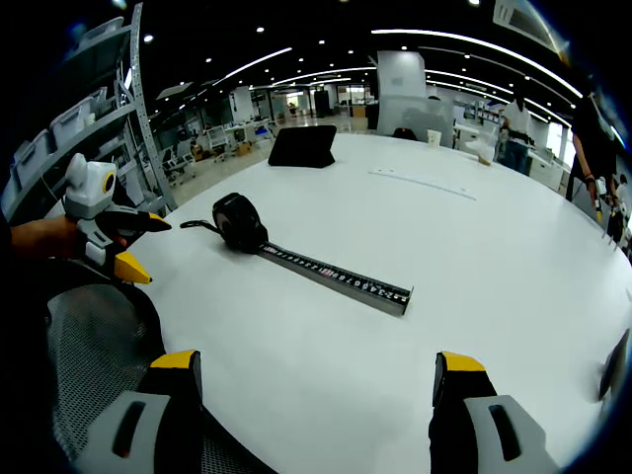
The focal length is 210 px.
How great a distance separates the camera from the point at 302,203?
408 mm

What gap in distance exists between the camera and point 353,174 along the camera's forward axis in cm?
51.4

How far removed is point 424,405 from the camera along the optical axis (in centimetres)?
13.1

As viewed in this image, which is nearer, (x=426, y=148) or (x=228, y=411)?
(x=228, y=411)

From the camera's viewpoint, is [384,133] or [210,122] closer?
[384,133]

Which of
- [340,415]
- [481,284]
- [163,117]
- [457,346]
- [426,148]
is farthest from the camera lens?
[163,117]

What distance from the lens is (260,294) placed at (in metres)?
0.247

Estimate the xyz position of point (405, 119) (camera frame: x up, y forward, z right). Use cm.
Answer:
(73.7, 93.6, 49.1)

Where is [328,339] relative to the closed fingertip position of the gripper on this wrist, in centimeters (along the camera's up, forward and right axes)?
(-2.7, 7.2, 0.6)

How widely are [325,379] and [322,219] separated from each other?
0.259 meters

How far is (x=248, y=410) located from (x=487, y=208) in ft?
1.840

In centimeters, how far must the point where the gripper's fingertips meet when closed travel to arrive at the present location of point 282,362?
8.1

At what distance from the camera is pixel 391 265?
0.265 meters

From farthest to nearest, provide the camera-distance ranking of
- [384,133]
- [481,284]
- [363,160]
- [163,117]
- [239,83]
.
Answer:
[239,83], [163,117], [384,133], [363,160], [481,284]

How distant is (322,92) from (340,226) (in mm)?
5828

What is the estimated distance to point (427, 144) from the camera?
805 millimetres

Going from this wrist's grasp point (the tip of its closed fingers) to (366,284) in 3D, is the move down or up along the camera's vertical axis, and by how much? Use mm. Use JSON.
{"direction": "up", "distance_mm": 23}

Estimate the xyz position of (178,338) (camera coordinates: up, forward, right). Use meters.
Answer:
(-0.108, 0.200, -0.173)

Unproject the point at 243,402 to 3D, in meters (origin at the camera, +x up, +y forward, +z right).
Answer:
(-0.141, 0.148, -0.069)

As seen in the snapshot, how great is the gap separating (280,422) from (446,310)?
0.686ft

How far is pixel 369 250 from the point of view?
0.290 m

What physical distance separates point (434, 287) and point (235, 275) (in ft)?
0.865

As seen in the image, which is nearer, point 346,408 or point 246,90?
point 346,408

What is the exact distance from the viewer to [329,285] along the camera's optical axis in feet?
0.811

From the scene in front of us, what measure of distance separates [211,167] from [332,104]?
3.674 m

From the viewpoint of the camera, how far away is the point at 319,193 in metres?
0.439

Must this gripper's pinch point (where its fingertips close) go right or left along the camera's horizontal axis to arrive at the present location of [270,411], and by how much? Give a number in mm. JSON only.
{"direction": "left", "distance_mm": 47}
